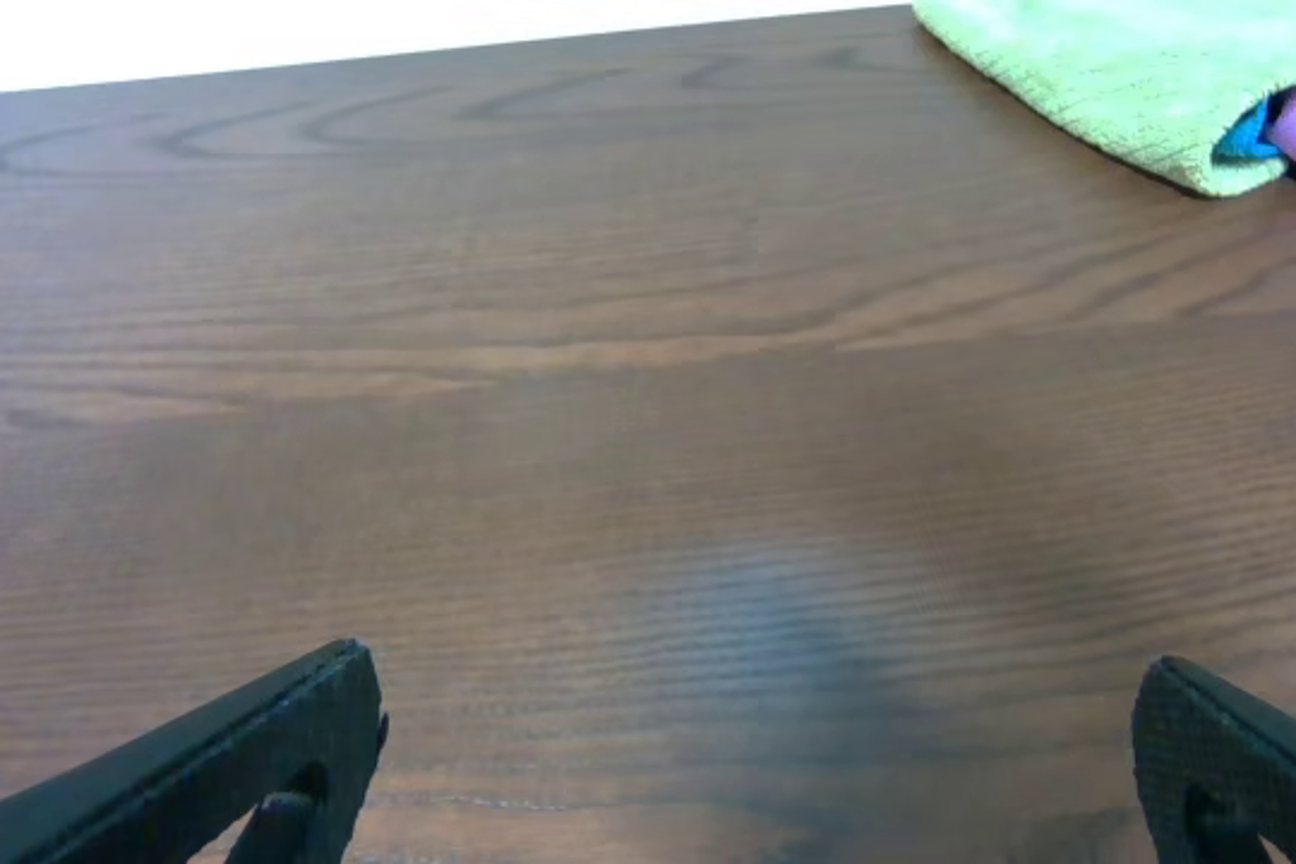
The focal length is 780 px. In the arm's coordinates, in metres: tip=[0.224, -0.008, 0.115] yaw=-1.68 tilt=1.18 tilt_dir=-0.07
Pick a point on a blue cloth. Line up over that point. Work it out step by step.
Blue cloth: at (1249, 133)
Going straight down, the gripper lands: below the image
Gap right in the image ≈ 0.220 m
Gap up in the image ≈ 0.306 m
Image right, in the arm's axes = (cos(yaw), sin(yaw)) = (cos(-1.68), sin(-1.68)) = (-0.109, -0.994)
Image up, in the arm's axes = (-sin(yaw), cos(yaw)) = (0.994, -0.109)
Move = gap right × image right + gap up × image up = 0.220 × (-0.109, -0.994) + 0.306 × (0.994, -0.109) = (0.280, -0.252) m
Goal = tip + move = (0.224, -0.008) + (0.280, -0.252) = (0.504, -0.260) m
Distance to move = √(0.280² + (-0.252)²) = 0.377 m
Lined up before the move (within 0.02 m)? 0.377 ≥ 0.02, so no
